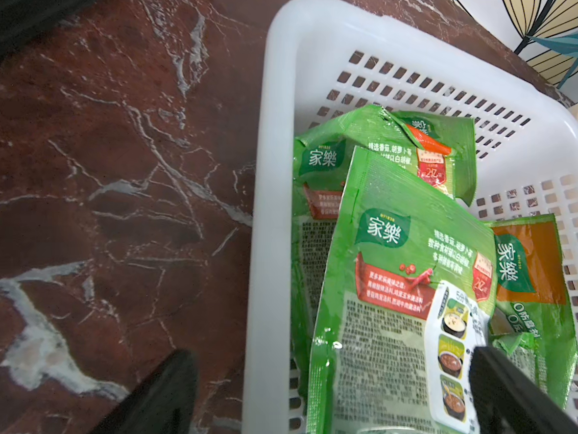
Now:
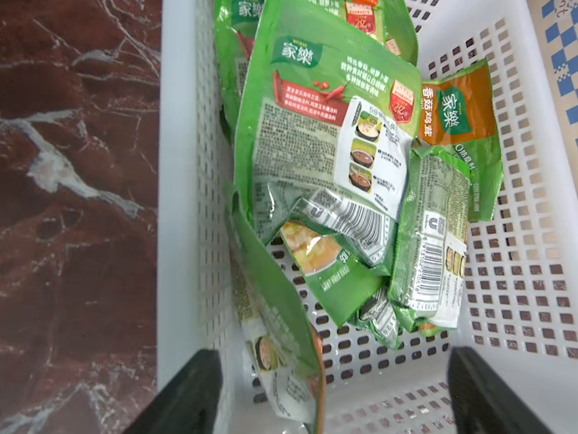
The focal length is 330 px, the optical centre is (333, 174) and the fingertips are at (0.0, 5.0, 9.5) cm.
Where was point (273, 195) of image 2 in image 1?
out of view
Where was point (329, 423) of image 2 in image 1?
out of view
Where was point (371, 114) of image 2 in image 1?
[458, 301]
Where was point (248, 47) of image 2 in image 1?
[315, 202]
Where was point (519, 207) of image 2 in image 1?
out of view
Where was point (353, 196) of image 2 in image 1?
[450, 433]
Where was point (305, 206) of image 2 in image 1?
out of view
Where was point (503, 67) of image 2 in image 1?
[571, 227]
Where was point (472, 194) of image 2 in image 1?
[537, 370]
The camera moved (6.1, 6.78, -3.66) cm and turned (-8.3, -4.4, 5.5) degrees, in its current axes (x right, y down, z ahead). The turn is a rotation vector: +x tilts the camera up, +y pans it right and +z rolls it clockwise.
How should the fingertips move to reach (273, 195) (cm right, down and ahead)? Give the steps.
In image 1: out of view, so can't triangulate
Depth ≈ 17.6 cm
Right of the camera = (x - centre x) * depth / focal length = (273 - 333) * 17.6 / 330 = -3.2 cm
Down from the camera = (y - centre y) * depth / focal length = (195 - 174) * 17.6 / 330 = 1.1 cm
From the fingertips = (right, down, depth) - fingertips = (-3.2, 1.1, 17.6) - (0.0, 5.0, 9.5) = (-3.2, -3.9, 8.1) cm
Would closing now pinch that exact spot? no
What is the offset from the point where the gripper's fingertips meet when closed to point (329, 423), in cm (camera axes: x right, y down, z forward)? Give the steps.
In image 1: out of view, so can't triangulate
Depth ≈ 22.2 cm
Right of the camera ≈ -0.2 cm
Down from the camera ≈ 15.7 cm
From the fingertips = (right, down, depth) - fingertips = (-0.2, 15.7, 22.2) - (0.0, 5.0, 9.5) = (-0.2, 10.7, 12.7) cm
Would closing now pinch that exact spot? no
